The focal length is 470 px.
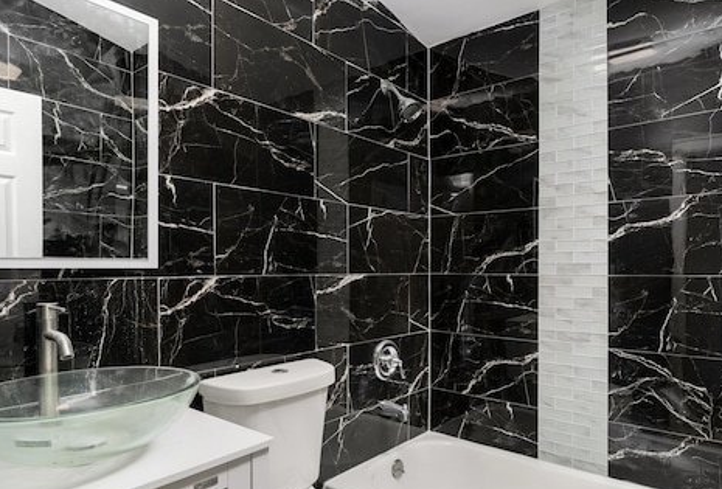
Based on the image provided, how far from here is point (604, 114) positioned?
1.96 meters

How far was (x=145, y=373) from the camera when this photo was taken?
4.46 ft

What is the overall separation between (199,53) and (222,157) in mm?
333

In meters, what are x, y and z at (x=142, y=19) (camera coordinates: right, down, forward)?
(-0.64, -0.66, 1.51)

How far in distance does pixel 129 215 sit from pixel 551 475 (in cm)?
197

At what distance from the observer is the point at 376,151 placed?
2.25 meters

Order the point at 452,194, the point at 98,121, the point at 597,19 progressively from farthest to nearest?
1. the point at 452,194
2. the point at 597,19
3. the point at 98,121

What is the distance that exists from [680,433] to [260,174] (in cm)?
191

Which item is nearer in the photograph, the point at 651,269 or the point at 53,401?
the point at 53,401

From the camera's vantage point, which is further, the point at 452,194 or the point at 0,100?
the point at 452,194

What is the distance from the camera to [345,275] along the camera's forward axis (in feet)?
6.76

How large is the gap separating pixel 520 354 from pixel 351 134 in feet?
4.26

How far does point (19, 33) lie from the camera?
130 centimetres

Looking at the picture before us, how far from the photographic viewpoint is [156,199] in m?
1.50

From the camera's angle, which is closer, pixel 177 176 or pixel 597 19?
pixel 177 176

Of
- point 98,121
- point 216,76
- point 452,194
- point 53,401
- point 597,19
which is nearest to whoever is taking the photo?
point 53,401

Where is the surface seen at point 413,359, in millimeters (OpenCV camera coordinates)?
(281, 601, 2386)

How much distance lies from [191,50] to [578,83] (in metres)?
1.57

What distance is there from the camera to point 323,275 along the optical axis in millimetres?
1973

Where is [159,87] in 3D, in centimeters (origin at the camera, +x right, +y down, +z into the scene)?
(-60, -47, 152)

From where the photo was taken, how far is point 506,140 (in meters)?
2.27

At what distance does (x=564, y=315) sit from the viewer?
2.03 metres

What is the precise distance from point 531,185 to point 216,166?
1.39m
